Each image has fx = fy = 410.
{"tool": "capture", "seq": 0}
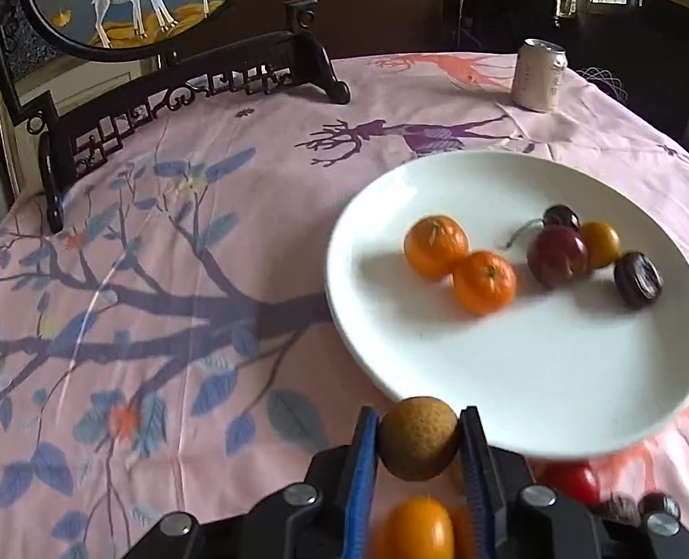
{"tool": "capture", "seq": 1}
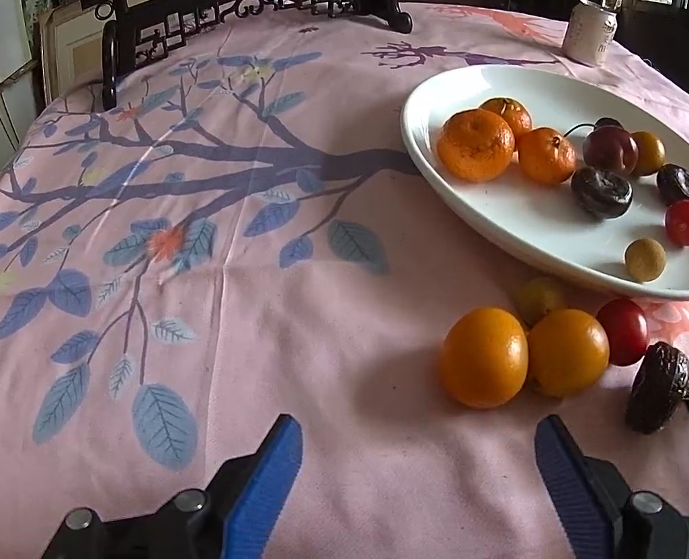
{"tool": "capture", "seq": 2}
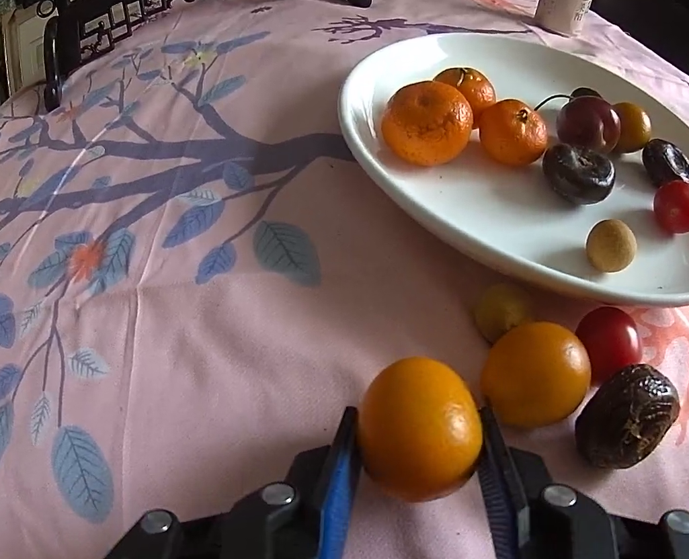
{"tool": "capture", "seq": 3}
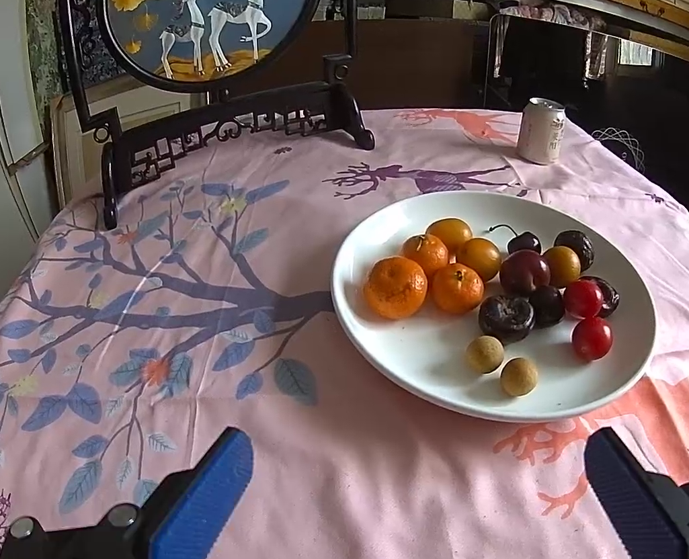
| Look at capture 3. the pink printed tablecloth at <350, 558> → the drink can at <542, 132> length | 54.8 cm |
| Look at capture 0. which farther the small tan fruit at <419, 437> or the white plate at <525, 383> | The white plate |
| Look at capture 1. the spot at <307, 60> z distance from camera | 37.6 cm |
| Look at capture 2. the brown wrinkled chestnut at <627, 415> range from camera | 10.2 cm |
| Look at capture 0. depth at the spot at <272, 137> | 42.1 cm |
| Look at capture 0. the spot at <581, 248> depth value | 22.8 cm |
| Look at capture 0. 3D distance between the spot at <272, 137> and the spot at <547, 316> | 32.7 cm |
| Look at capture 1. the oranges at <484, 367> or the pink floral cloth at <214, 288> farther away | The pink floral cloth |
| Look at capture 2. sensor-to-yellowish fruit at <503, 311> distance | 13.8 cm |
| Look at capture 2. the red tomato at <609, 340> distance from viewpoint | 12.6 cm |
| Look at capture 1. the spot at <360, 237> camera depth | 21.7 cm |
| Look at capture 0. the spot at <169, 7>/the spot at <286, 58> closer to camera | The spot at <169, 7> |
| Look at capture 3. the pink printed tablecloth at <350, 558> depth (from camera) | 17.7 cm |
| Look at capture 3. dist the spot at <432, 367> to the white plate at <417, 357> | 1.3 cm |
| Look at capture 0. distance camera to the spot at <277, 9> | 95.9 cm |
